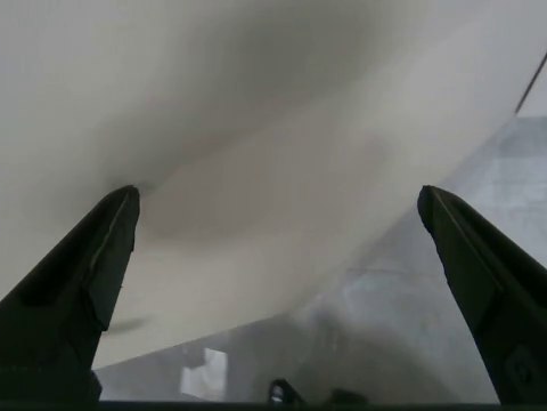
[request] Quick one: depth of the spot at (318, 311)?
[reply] Approx. 67.5 cm
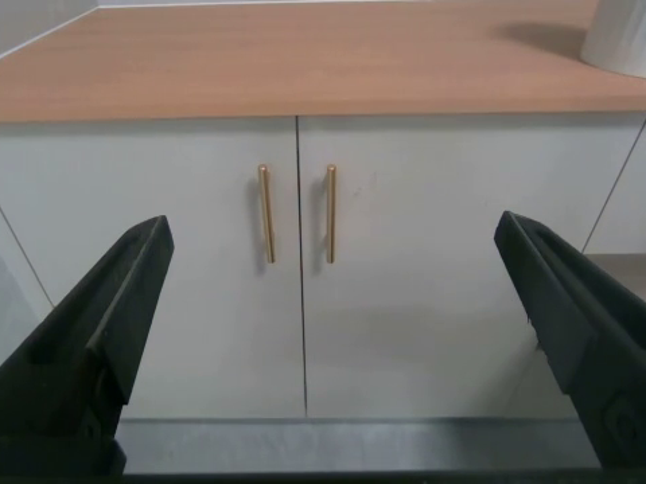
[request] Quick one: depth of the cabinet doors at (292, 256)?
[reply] Approx. 61.7 cm
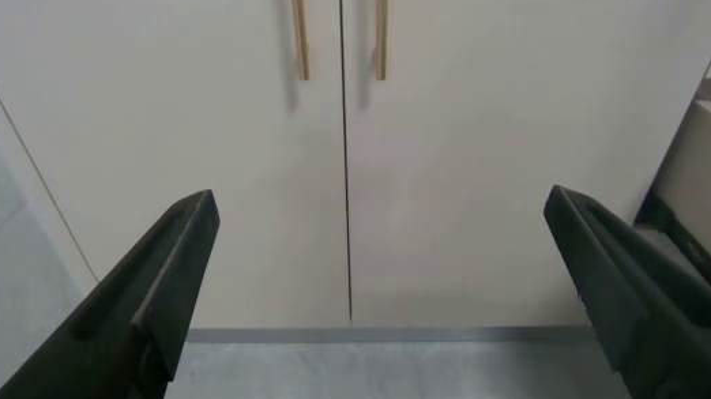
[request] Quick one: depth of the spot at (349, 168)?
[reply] Approx. 56.1 cm
